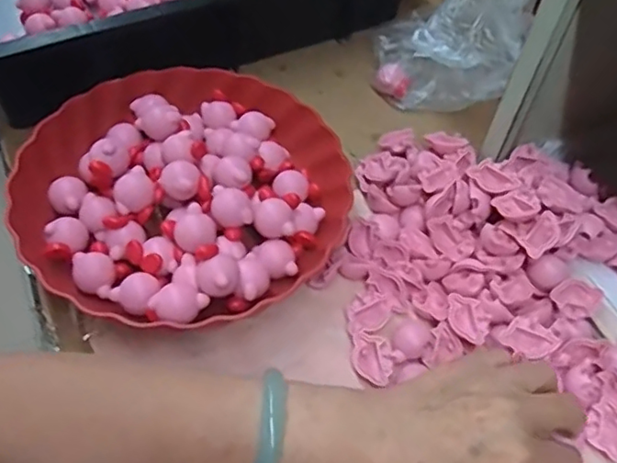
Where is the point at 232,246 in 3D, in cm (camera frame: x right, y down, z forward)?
(-5.5, 1.1, 43.6)

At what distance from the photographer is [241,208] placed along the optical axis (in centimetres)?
43.6

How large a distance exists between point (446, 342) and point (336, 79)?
0.32m

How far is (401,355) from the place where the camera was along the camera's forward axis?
42.0 cm

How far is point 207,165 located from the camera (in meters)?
0.48

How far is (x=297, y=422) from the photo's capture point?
314 mm

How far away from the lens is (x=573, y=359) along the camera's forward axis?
0.42m

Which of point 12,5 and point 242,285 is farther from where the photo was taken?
point 12,5

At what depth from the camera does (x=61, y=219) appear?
1.440 feet

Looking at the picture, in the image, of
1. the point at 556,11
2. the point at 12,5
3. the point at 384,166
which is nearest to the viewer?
the point at 556,11

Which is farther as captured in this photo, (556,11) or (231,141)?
(231,141)

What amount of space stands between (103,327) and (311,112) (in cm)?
24.0

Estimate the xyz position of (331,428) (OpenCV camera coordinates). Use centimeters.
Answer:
(1.2, 10.2, 31.4)

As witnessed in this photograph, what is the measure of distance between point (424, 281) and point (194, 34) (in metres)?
0.31

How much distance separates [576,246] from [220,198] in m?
0.27

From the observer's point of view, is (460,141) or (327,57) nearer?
(460,141)

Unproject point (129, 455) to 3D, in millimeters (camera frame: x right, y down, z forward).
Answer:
(-90, 112, 302)

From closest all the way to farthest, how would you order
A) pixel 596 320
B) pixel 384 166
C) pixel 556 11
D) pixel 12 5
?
pixel 556 11
pixel 596 320
pixel 384 166
pixel 12 5

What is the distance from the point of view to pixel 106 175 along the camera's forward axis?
17.96 inches

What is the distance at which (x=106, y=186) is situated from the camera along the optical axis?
1.517 feet

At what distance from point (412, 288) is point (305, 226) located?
0.09 meters

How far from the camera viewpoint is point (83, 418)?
0.963 ft

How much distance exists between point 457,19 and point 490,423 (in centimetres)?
37.2
